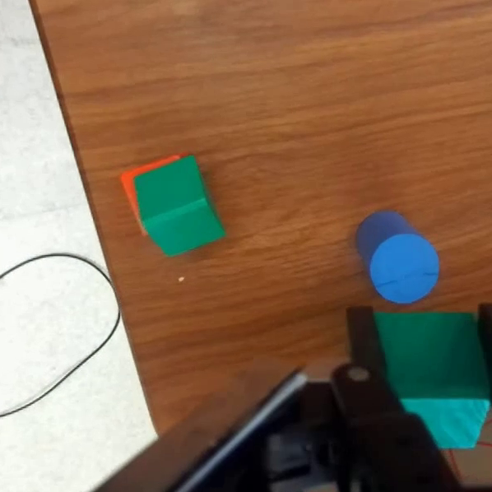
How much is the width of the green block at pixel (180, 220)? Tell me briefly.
Something like 3.0 cm.
